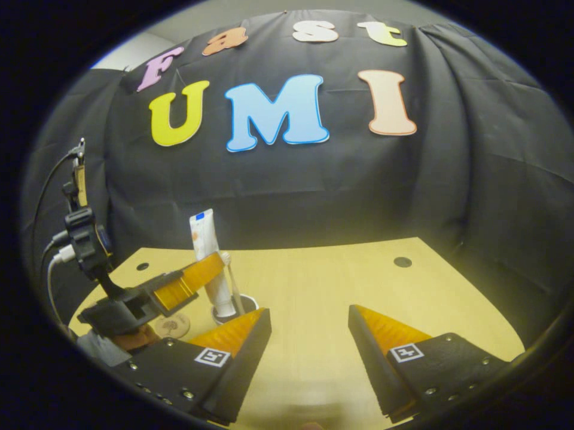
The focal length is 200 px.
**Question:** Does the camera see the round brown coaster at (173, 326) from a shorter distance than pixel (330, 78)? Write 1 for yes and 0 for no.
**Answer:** 1

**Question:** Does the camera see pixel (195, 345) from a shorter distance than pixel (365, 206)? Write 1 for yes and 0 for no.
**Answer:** 1

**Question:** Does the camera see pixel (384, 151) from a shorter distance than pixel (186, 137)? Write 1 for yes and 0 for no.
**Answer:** 1

